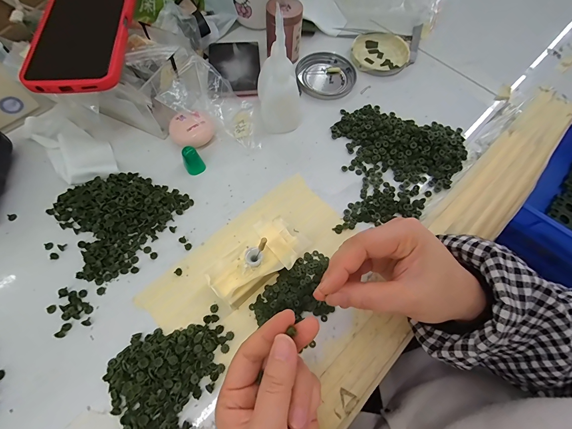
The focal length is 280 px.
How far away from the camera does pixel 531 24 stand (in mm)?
848

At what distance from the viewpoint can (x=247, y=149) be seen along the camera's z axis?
320mm

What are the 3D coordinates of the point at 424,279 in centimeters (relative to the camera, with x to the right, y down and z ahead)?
(9.7, 4.6, 19.7)

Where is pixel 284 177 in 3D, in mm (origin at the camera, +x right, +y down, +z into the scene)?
(-2, -41, 313)

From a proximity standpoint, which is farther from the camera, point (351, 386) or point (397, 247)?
point (351, 386)

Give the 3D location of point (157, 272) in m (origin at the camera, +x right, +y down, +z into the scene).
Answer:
(-0.122, 0.055, 0.266)

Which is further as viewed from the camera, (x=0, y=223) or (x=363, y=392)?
(x=0, y=223)

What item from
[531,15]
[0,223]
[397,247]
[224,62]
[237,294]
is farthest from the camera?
[531,15]

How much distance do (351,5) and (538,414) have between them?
509mm

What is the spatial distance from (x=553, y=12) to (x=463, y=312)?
3.472 ft

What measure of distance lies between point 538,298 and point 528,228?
65.8cm

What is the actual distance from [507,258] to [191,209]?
281 millimetres

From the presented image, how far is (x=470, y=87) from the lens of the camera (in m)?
0.387

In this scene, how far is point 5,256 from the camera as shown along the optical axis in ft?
0.877

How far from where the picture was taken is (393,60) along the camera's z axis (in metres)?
0.403

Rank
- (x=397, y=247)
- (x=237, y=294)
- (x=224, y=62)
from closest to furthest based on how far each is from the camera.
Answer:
(x=397, y=247) < (x=237, y=294) < (x=224, y=62)

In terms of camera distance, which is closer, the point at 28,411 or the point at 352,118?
the point at 28,411

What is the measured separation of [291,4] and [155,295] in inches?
14.32

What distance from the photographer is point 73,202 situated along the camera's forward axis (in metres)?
0.279

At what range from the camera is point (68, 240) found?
0.898 feet

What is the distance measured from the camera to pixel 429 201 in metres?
0.307

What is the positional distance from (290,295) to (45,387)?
0.209 m

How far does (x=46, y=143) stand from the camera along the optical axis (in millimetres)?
308
